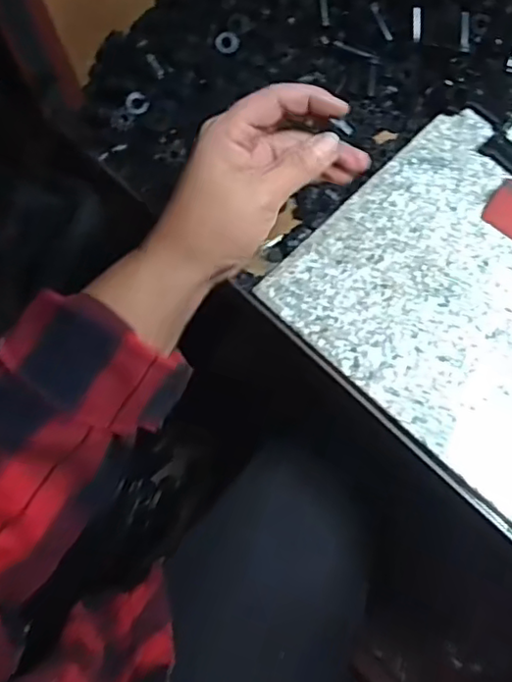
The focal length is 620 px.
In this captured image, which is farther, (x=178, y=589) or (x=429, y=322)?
(x=178, y=589)

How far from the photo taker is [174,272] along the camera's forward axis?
1.082ft

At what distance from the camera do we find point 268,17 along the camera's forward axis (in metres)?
0.497

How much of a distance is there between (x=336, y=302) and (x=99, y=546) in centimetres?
80.9

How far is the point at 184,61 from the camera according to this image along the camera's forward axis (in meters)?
0.504

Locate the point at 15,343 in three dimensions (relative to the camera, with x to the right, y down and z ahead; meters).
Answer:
(-0.119, -0.005, 0.346)

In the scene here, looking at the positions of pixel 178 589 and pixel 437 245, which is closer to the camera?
pixel 437 245

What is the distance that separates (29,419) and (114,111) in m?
0.287

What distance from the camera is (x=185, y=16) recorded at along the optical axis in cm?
49.4

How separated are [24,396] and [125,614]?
27.6 cm

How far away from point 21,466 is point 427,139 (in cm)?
37.0

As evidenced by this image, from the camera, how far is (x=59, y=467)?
351 mm

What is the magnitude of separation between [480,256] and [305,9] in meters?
0.273

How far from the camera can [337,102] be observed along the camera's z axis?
1.054 ft

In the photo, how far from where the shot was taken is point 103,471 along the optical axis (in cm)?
37.5

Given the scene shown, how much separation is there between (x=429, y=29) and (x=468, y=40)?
37 mm

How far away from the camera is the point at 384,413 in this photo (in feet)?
1.364

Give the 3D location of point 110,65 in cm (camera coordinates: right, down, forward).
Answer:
(-12.7, -23.9, 51.2)

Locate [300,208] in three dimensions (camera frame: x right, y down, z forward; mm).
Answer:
(37, -109, 489)

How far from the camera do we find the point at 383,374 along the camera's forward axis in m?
0.422
